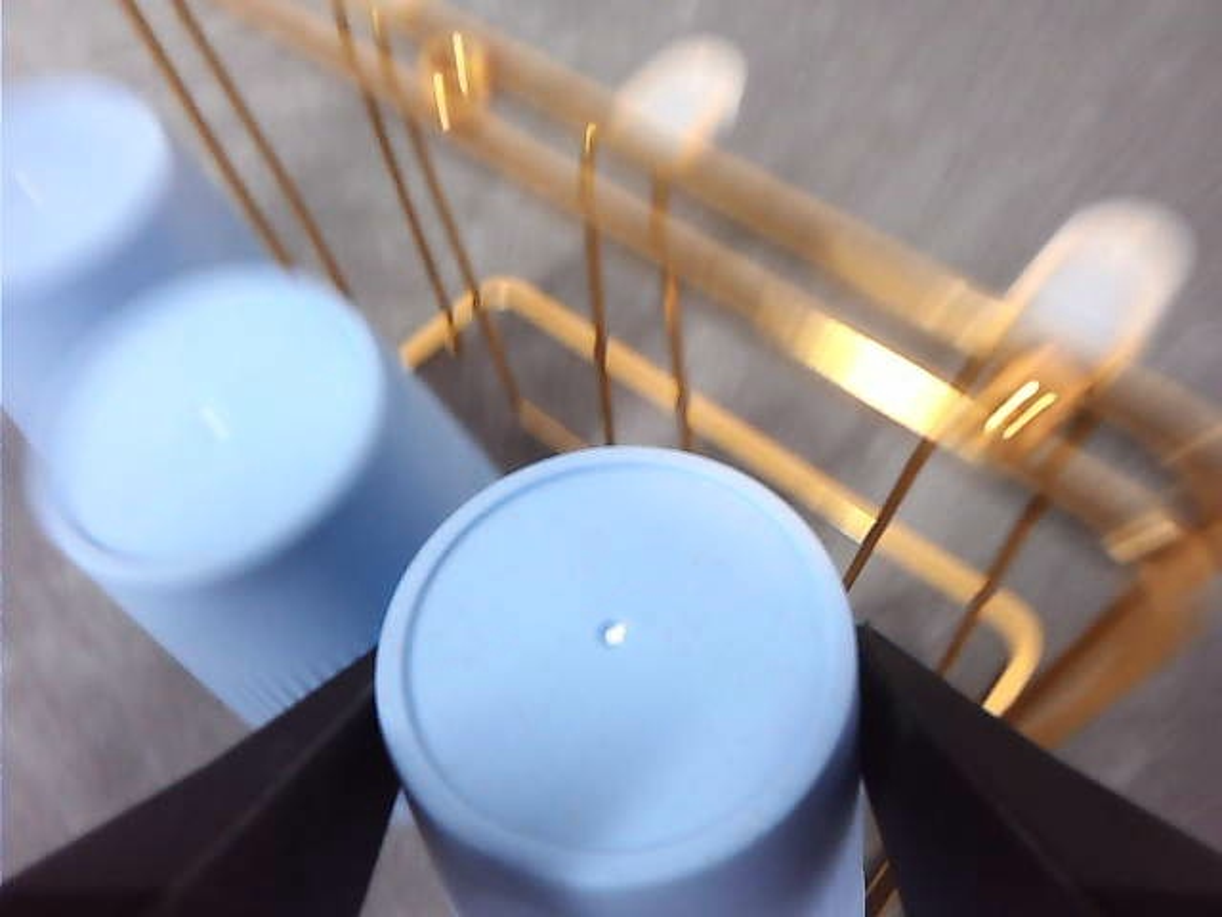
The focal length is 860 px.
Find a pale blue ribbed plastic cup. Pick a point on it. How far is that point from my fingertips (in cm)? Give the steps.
Where the fingertips would meet: at (633, 662), depth: about 12.3 cm
Pale blue ribbed plastic cup: at (617, 658), depth: about 9.6 cm
Forward = object depth - fingertip depth = 9.6 - 12.3 = -2.7 cm
Right of the fingertips: about -0.2 cm
Down from the fingertips: about -0.7 cm
Total distance = sqrt(forward^2 + right^2 + down^2) = sqrt((-2.7)^2 + (-0.2)^2 + (-0.7)^2) = 2.8 cm
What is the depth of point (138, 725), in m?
0.268
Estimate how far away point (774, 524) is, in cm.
10.5
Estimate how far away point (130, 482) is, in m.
0.130
